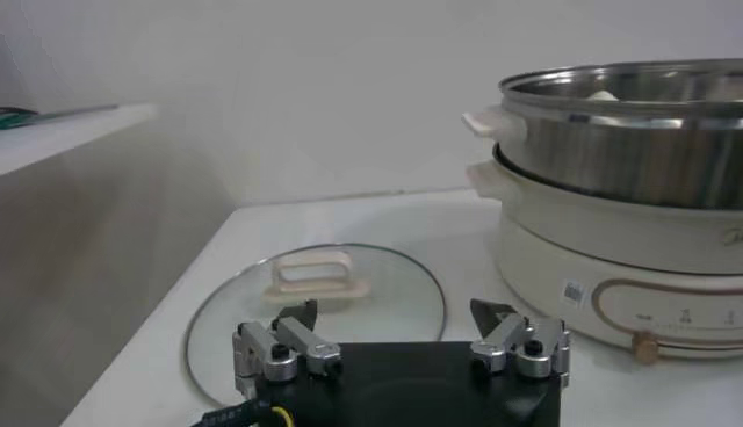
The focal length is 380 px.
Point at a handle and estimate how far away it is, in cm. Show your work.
Location: (493, 123)
Opposite edges: (464, 124), (525, 124)
Span in the image = 525 − 464 = 61 px
True span ≈ 5.7 cm
Depth = focal length × true span / span in the image = 380 × 5.7 / 61 = 35.5 cm
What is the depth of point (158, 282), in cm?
80.6
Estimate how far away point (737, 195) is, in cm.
25.8
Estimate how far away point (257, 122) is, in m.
0.677
